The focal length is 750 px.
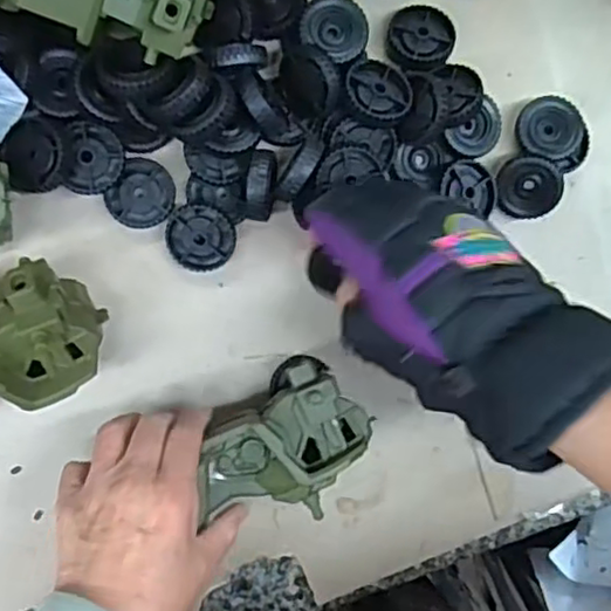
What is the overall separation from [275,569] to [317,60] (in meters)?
0.335

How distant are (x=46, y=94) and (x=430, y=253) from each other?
0.263 metres

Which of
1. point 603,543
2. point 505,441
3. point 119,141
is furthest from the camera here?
point 603,543

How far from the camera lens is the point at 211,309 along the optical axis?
504 mm

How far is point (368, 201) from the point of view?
41.5 cm

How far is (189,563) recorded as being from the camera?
397 millimetres

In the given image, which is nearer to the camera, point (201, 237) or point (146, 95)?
point (146, 95)

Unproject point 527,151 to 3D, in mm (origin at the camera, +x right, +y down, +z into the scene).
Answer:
(151, -104, 512)

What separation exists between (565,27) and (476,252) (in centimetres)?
24.2

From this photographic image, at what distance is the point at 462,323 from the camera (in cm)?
36.3

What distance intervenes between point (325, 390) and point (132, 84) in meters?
0.210

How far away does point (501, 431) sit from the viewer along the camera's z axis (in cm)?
34.4

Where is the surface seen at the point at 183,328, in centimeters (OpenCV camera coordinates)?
(-8.1, 1.5, 50.1)

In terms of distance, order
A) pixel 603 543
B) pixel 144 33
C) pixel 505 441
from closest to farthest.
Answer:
pixel 505 441 → pixel 144 33 → pixel 603 543

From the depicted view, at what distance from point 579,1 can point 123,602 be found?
48.2cm

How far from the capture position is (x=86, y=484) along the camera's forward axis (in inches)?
16.19

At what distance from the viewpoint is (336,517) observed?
51.7cm

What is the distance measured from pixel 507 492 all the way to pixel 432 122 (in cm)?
26.3

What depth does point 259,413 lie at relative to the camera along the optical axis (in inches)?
17.97

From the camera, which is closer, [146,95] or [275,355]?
[146,95]

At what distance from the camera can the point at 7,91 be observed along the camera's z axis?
0.443m

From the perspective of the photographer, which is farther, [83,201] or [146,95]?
[83,201]

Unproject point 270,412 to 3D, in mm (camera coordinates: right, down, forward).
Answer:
(-21, 65, 451)
